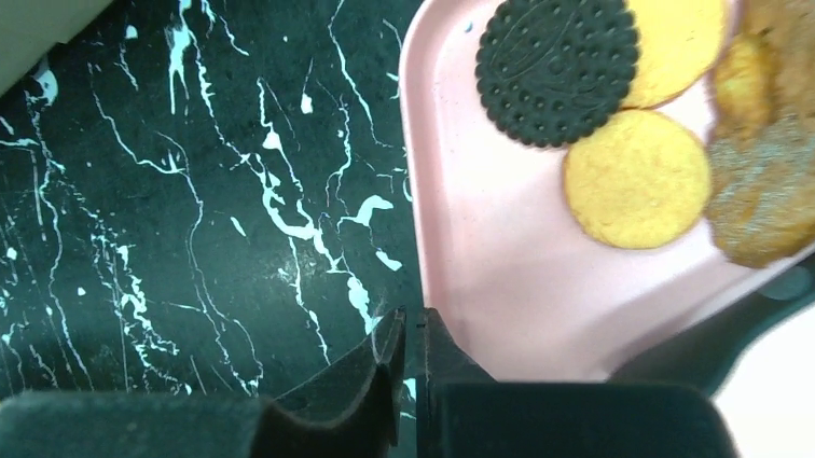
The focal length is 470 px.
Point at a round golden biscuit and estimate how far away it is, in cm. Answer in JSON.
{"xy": [636, 171], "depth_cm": 14.2}
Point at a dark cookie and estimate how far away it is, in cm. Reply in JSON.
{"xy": [557, 54], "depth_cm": 13.9}
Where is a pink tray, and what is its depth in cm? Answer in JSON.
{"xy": [557, 304], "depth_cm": 16.1}
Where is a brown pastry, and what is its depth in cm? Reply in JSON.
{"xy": [799, 151], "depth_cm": 12.1}
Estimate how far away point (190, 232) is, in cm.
20.5
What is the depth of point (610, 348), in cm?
15.8
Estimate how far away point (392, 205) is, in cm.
17.6
